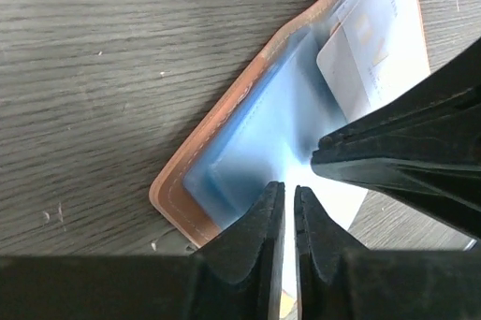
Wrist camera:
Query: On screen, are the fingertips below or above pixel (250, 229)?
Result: Above.
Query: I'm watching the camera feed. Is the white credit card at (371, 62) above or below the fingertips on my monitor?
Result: Above.
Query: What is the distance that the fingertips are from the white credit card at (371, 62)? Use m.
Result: 0.066 m.
